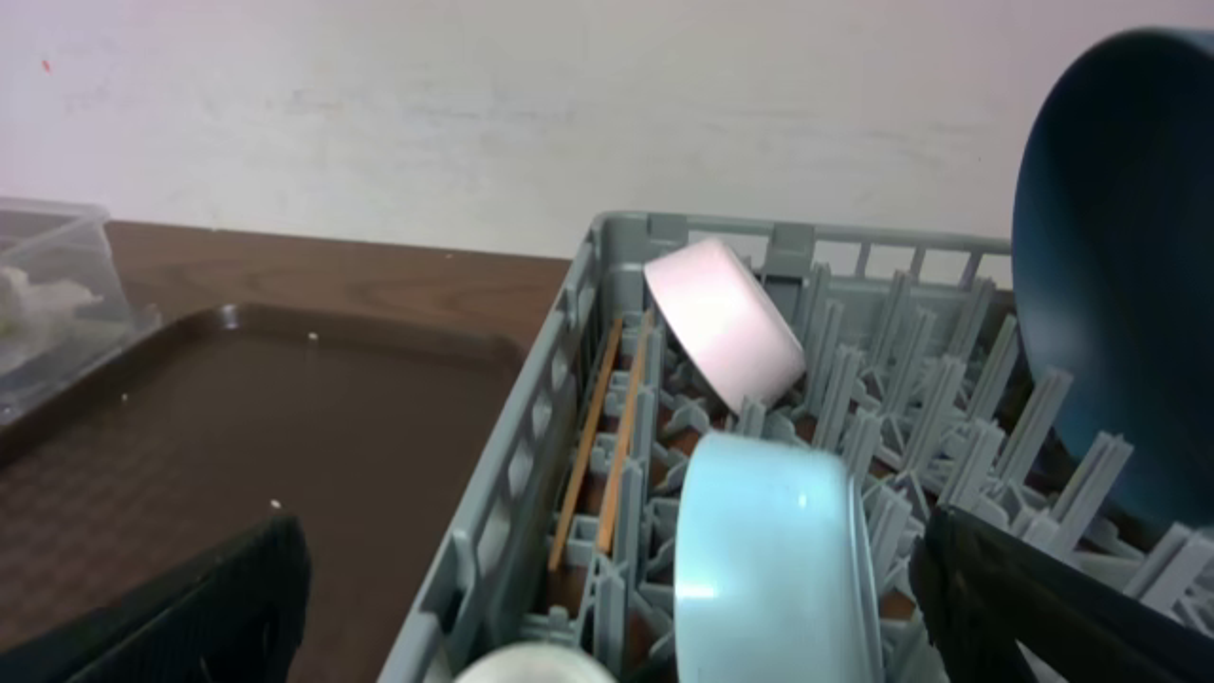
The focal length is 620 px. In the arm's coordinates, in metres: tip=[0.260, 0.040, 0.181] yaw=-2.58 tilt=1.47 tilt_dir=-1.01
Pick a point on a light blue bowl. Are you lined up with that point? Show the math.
Light blue bowl: at (772, 566)
Going straight down, the gripper lands: below the picture
Offset right in the picture ≈ 0.048 m
Offset up in the picture ≈ 0.055 m
Picture right, in the arm's axes = (cos(yaw), sin(yaw)) = (cos(-2.58), sin(-2.58)) = (-0.846, -0.533)
Picture up, in the arm's axes = (-sin(yaw), cos(yaw)) = (0.533, -0.846)
Move = offset right × picture right + offset up × picture up = 0.048 × (-0.846, -0.533) + 0.055 × (0.533, -0.846) = (-0.011, -0.072) m
Target = tip + move = (0.260, 0.040) + (-0.011, -0.072) = (0.249, -0.032) m
Length of the move = √((-0.011)² + (-0.072)²) = 0.073 m
Lined up (within 0.02 m)? 0.073 ≥ 0.02, so no
